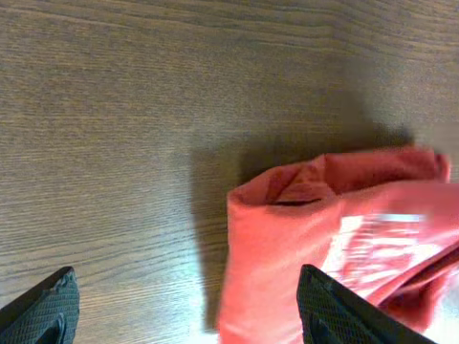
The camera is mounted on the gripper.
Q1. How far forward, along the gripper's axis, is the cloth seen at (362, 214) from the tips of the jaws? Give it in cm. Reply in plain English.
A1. In the pointing direction, the distance still to close between the jaws and the cloth seen at (362, 214) is 11.9 cm.

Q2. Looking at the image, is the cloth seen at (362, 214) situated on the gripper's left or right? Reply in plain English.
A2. Horizontally, the cloth seen at (362, 214) is offset from the gripper to the right.

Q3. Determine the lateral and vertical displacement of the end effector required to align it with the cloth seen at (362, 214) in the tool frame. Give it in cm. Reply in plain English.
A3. The alignment correction needed for the cloth seen at (362, 214) in gripper coordinates is 12.7 cm to the right and 5.5 cm down.

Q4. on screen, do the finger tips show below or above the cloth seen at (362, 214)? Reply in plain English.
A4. In the photo, the finger tips are below the cloth seen at (362, 214).

